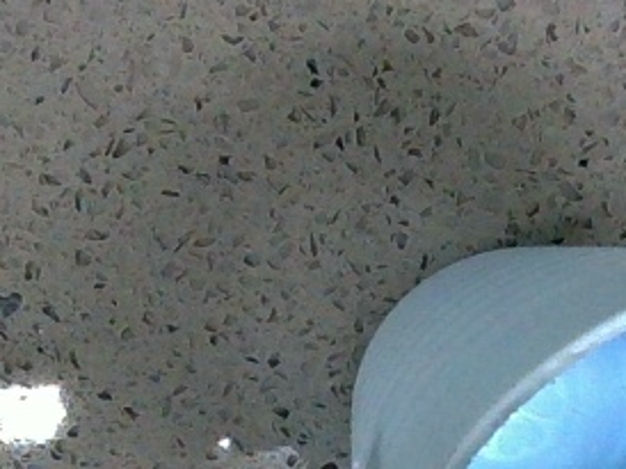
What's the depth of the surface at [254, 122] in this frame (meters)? 0.155 m
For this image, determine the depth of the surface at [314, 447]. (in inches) 6.3 in
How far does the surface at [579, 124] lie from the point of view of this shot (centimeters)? 16.6 cm
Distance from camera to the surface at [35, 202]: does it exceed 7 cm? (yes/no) yes
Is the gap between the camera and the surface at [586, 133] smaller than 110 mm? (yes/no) no
